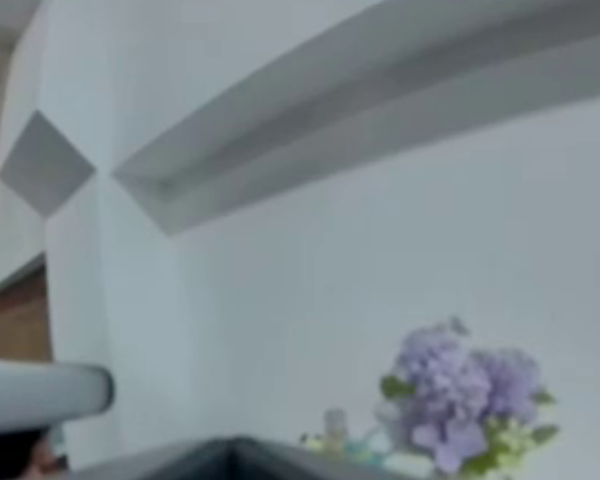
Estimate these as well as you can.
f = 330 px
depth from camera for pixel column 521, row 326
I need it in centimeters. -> 43.6 centimetres.
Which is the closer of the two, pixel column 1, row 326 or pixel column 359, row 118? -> Pixel column 359, row 118.
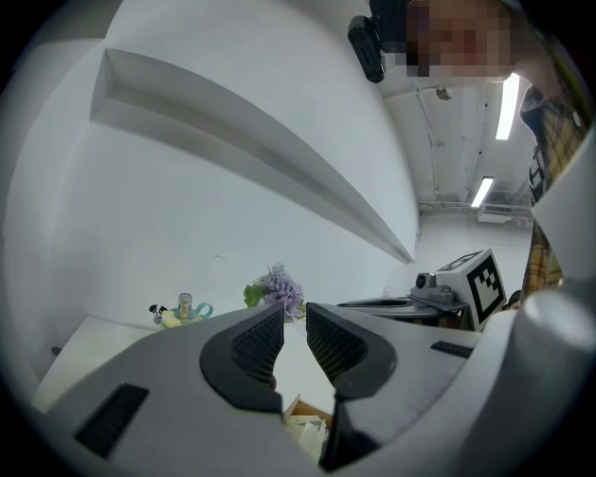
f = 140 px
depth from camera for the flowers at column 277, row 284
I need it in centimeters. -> 22.8 centimetres.
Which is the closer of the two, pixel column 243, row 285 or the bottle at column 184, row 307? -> The bottle at column 184, row 307.
